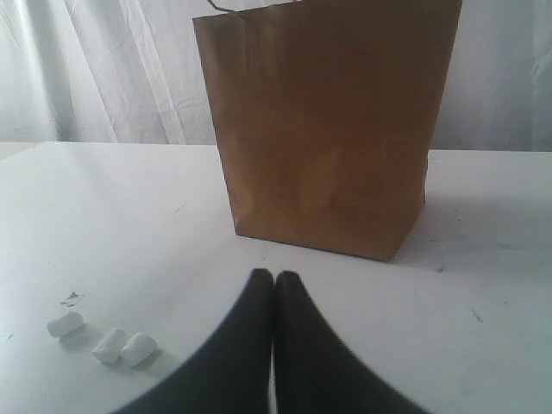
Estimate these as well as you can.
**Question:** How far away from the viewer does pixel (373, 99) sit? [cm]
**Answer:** 39.9 cm.

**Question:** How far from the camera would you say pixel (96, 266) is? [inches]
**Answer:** 23.0 in.

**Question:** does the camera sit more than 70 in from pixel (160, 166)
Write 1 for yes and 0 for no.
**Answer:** 0

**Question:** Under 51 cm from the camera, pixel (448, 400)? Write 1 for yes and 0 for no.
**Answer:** 1

